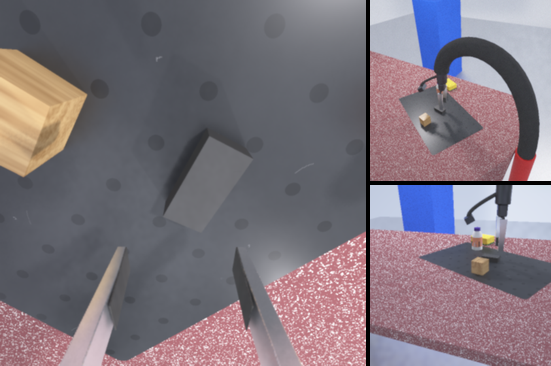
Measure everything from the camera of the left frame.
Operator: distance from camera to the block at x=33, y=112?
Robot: approximately 0.109 m
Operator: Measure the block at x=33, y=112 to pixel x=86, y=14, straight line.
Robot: approximately 0.065 m
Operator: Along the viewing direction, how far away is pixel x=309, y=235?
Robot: approximately 0.196 m
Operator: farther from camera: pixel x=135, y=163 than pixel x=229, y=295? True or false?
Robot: false
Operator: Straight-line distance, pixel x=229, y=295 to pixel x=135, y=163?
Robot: approximately 0.167 m
